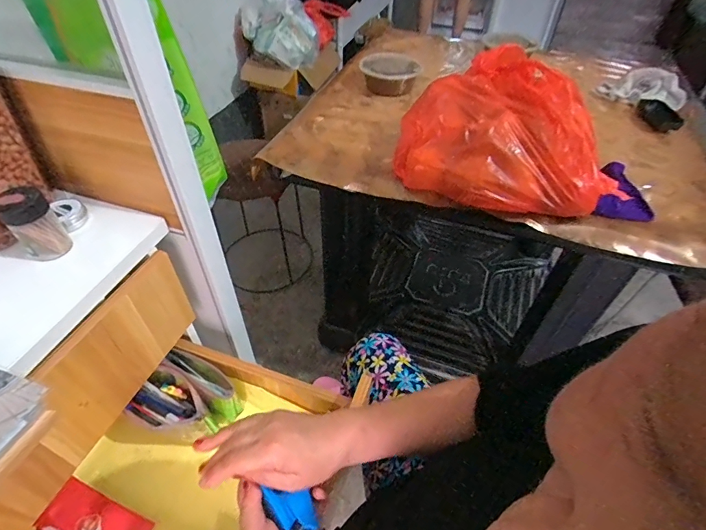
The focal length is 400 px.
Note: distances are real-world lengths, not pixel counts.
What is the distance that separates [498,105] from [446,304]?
81.3 centimetres

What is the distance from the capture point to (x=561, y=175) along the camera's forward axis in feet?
1.956

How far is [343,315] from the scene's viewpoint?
4.160ft

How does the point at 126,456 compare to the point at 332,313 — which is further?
the point at 332,313

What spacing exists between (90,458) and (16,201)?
1.368 ft

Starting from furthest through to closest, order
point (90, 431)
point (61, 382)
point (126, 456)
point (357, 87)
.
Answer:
1. point (357, 87)
2. point (126, 456)
3. point (90, 431)
4. point (61, 382)

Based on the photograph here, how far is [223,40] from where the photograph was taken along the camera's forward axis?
1672mm

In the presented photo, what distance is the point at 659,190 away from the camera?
26.72 inches

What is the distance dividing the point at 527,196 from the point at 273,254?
3.836 ft

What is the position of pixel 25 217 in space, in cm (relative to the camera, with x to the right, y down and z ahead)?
(-38.2, -5.5, 46.5)

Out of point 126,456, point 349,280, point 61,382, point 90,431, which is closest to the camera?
point 61,382

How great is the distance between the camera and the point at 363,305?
1.271 m

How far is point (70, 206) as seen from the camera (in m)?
0.542

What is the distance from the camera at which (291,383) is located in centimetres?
63.9

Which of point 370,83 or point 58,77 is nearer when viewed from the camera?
point 58,77

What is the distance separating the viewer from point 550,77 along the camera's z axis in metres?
0.639

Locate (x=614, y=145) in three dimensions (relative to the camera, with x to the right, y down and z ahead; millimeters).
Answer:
(530, -241, 810)

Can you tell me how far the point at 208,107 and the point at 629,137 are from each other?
1.570 m

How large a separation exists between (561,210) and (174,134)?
555 millimetres

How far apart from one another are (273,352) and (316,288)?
0.339 meters

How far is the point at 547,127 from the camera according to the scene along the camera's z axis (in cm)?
60.3

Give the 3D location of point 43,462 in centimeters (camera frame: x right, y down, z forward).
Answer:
(-35.3, 22.5, 45.2)

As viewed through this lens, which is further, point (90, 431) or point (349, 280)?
point (349, 280)
